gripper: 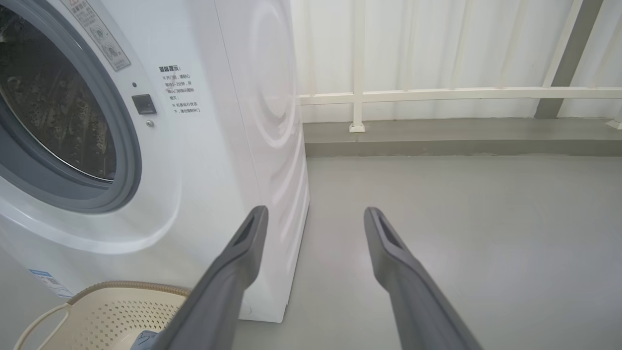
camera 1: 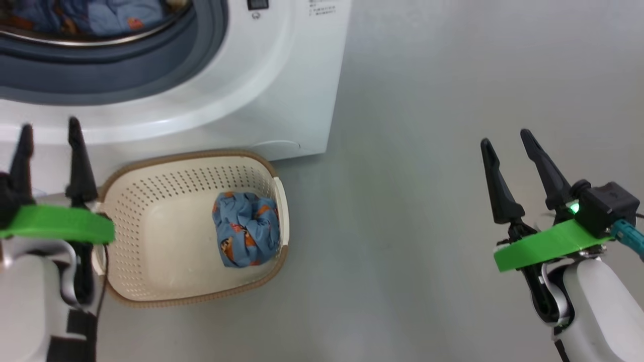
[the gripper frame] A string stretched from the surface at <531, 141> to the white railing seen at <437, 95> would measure 15 inches.
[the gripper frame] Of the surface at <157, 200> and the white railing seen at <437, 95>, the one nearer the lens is the surface at <157, 200>.
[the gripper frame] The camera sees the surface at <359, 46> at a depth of 35 inches.
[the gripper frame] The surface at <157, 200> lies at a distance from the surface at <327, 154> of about 30 inches.
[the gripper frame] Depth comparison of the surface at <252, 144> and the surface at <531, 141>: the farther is the surface at <531, 141>.
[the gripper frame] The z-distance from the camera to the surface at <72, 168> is 17 inches.
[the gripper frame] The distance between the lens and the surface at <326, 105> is 42 inches.
